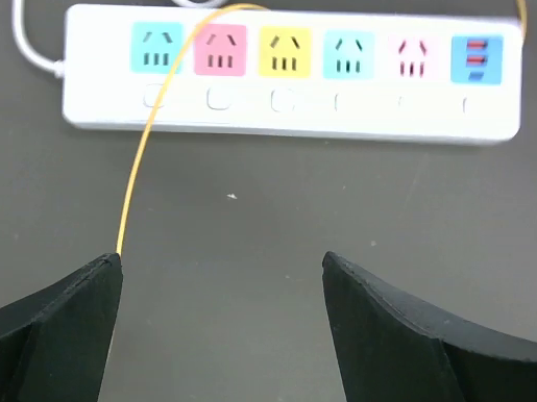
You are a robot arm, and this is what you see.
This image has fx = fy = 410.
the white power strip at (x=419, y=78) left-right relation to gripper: right
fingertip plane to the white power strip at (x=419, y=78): 16 cm
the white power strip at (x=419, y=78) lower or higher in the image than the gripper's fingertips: higher
